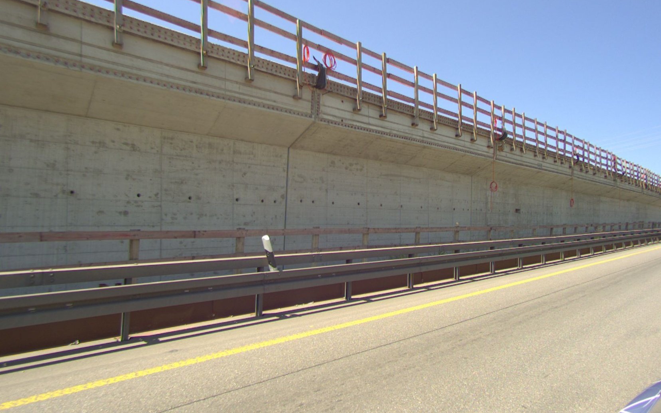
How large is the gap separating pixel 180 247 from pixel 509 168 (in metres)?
15.4

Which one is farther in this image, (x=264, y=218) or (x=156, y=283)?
(x=264, y=218)

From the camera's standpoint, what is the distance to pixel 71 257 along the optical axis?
289 inches

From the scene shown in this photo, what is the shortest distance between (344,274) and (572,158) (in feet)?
71.3

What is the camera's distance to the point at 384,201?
1350cm

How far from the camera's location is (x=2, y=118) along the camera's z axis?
6700 millimetres

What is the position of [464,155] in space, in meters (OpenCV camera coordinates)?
(5.09, -1.87, 15.46)

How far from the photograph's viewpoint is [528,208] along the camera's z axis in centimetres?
2165

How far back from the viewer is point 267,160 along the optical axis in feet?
34.0

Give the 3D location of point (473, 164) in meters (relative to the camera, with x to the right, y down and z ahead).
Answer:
(5.88, -1.65, 16.67)

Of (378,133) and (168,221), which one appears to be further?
(378,133)

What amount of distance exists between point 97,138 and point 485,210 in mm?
15759

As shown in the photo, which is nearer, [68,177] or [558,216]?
[68,177]

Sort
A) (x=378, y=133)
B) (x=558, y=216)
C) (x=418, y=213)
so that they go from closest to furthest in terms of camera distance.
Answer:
1. (x=378, y=133)
2. (x=418, y=213)
3. (x=558, y=216)

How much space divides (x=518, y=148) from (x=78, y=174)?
17387mm

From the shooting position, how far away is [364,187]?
12.9 metres

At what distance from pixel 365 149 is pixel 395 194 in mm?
2332

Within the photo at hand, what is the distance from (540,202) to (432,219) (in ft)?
35.4

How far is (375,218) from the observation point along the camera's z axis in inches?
519

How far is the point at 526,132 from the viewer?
737 inches

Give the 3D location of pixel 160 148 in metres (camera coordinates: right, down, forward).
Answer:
(-3.70, -1.20, 8.52)

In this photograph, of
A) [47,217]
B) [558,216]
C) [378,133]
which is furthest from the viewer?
[558,216]

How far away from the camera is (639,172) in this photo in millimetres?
34275
